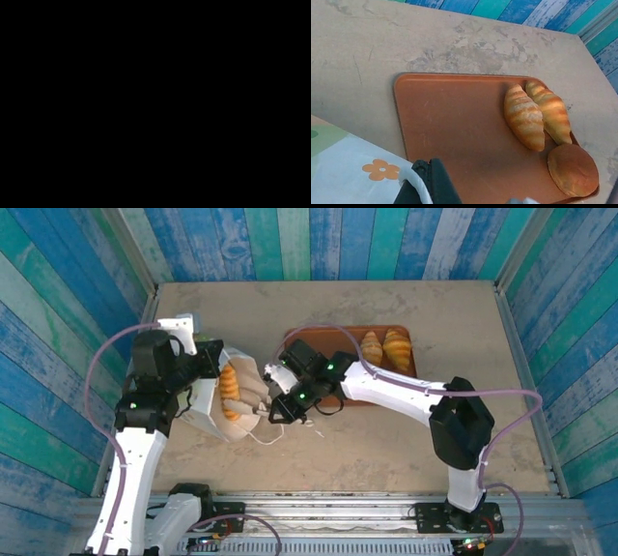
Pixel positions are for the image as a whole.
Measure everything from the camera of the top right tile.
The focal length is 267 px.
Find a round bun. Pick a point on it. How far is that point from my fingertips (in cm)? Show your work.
Where the fingertips would meet: pixel (427, 173), depth ≈ 9.5 cm
Round bun: pixel (572, 170), depth ≈ 45.9 cm
Forward = object depth - fingertip depth = 45.9 - 9.5 = 36.4 cm
Right of the fingertips ≈ 25.5 cm
Down from the fingertips ≈ 12.2 cm
Straight-line distance = √(forward² + right² + down²) = √(36.4² + 25.5² + 12.2²) = 46.1 cm
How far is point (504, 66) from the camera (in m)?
0.63
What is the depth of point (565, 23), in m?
0.85
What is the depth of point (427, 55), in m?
0.55
